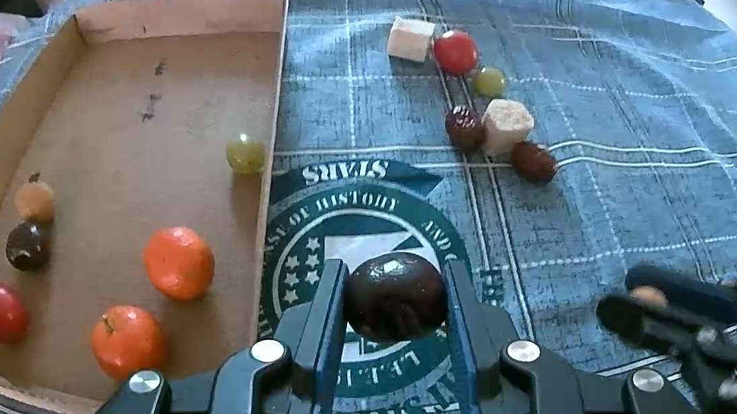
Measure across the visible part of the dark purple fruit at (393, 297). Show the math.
True span ≈ 2.4 cm
Edge pixels: (383, 254), (403, 340)
Span in the image = √((403 - 383)² + (340 - 254)²) = 88 px
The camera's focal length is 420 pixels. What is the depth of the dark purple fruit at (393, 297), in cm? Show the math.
Distance = focal length · true span / span in the image = 420 · 2.4 / 88 = 11.5 cm
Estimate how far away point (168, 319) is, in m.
0.167
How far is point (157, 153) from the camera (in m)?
0.226
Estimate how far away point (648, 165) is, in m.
0.271
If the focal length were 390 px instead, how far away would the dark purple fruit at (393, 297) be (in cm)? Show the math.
Distance = focal length · true span / span in the image = 390 · 2.4 / 88 = 10.6 cm
